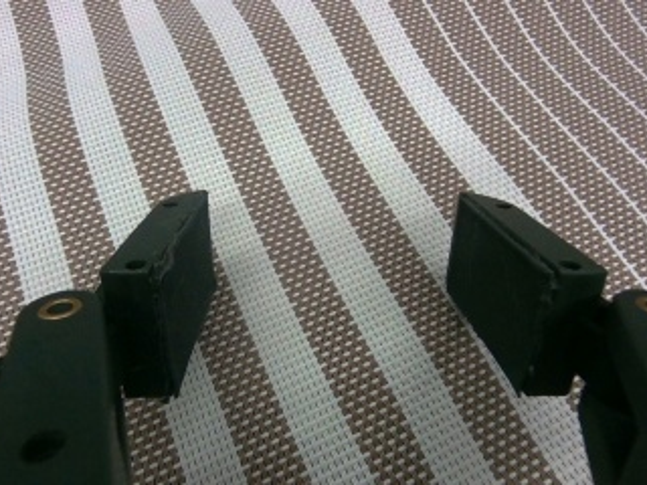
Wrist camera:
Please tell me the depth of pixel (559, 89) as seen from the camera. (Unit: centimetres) I'd estimate 14.8 centimetres.
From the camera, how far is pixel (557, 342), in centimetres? It's roughly 7.4 centimetres from the lens.
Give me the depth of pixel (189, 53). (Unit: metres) Close to 0.144 metres.
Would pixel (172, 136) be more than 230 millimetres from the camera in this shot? No.
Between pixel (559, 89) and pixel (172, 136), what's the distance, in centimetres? roughly 12.6 centimetres
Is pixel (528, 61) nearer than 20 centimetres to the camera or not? Yes.
